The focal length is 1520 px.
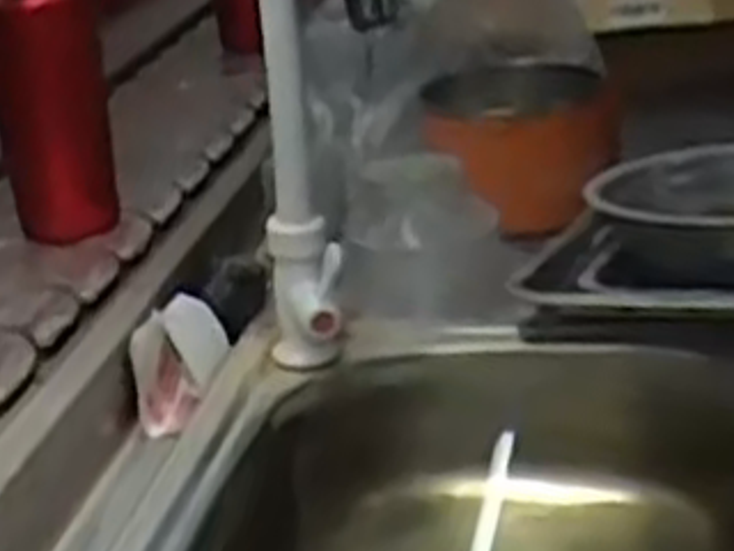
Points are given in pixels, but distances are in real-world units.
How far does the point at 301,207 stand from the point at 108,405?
16.8 cm

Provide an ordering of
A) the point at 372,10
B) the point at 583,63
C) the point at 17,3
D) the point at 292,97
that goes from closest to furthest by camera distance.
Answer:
the point at 372,10
the point at 292,97
the point at 17,3
the point at 583,63

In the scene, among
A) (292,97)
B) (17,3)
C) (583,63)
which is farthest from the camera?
(583,63)

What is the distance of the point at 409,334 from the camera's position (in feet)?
3.189

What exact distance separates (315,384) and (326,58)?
29.7 centimetres

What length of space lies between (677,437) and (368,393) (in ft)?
0.623

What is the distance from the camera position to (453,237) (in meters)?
1.007

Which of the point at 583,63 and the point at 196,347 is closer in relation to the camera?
the point at 196,347

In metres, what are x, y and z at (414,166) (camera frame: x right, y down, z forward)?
(0.032, -0.074, 1.039)

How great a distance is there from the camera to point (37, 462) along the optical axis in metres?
0.821

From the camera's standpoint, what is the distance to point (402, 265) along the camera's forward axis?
1.010m

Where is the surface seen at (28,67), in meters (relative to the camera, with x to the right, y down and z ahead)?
(-0.246, -0.151, 1.102)

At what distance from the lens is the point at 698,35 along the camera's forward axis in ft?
4.838

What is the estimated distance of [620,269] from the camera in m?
0.975

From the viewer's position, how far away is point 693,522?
85.5cm

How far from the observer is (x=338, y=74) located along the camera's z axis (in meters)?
1.143

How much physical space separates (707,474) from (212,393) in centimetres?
30.8

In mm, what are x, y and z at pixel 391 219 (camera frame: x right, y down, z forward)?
(16, -37, 1008)

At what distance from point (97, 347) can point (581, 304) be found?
0.299m

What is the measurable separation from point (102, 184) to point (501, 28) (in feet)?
1.131

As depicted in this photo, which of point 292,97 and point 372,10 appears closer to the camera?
point 372,10

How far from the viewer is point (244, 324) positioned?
99.4cm

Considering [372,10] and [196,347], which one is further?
[196,347]
